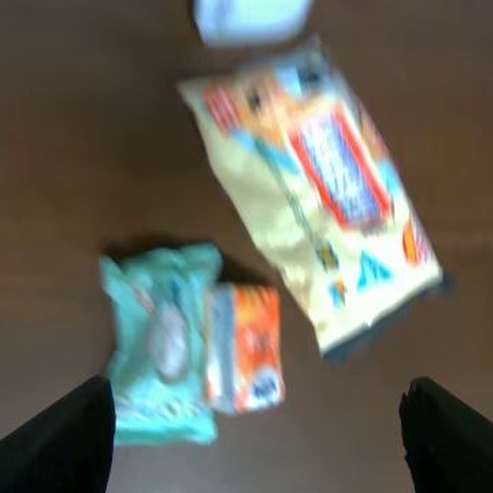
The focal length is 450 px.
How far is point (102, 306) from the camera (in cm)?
29.1
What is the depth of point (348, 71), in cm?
38.1
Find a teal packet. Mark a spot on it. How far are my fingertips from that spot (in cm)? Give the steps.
Where the fingertips would meet: at (250, 404), depth ≈ 9.5 cm
Teal packet: at (159, 285), depth ≈ 27.1 cm
Ahead = object depth - fingertip depth = 27.1 - 9.5 = 17.6 cm
Right of the fingertips ≈ -5.7 cm
Down from the fingertips ≈ -1.0 cm
Distance = sqrt(ahead^2 + right^2 + down^2) = sqrt(17.6^2 + (-5.7)^2 + (-1.0)^2) = 18.5 cm
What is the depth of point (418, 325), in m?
0.353
